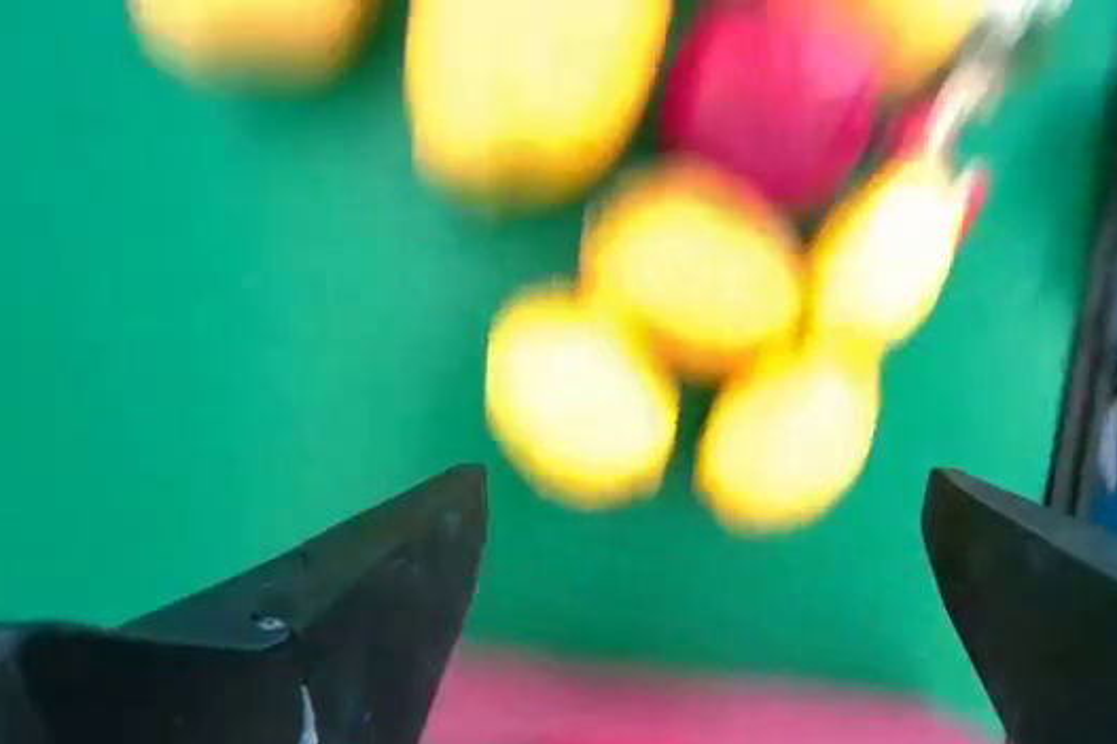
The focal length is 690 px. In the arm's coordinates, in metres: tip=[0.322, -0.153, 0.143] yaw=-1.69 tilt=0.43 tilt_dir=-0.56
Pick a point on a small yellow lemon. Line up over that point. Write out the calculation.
Small yellow lemon: pixel (789, 431)
Where the gripper would land: (607, 462)
Error right in the picture ≈ 0.060 m
Error up in the picture ≈ 0.009 m
Picture right, in the arm's axes = (cos(yaw), sin(yaw)) = (cos(-1.69), sin(-1.69)) = (-0.119, -0.993)
Picture up, in the arm's axes = (-sin(yaw), cos(yaw)) = (0.993, -0.119)
Move = error right · picture right + error up · picture up = 0.060 · (-0.119, -0.993) + 0.009 · (0.993, -0.119) = (0.002, -0.061) m
Goal = tip + move = (0.322, -0.153) + (0.002, -0.061) = (0.324, -0.214) m
Length of the move = √(0.002² + (-0.061)²) = 0.061 m
Lined up to begin with (within 0.02 m)? 0.061 ≥ 0.02, so no
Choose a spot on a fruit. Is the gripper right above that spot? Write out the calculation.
Fruit: pixel (530, 73)
Where the gripper would land: (607, 462)
Error right in the picture ≈ -0.025 m
Error up in the picture ≈ 0.107 m
Picture right, in the arm's axes = (cos(yaw), sin(yaw)) = (cos(-1.69), sin(-1.69)) = (-0.119, -0.993)
Picture up, in the arm's axes = (-sin(yaw), cos(yaw)) = (0.993, -0.119)
Move = error right · picture right + error up · picture up = -0.025 · (-0.119, -0.993) + 0.107 · (0.993, -0.119) = (0.109, 0.012) m
Goal = tip + move = (0.322, -0.153) + (0.109, 0.012) = (0.431, -0.141) m
Length of the move = √(0.109² + 0.012²) = 0.110 m
Lined up (within 0.02 m)? 0.110 ≥ 0.02, so no
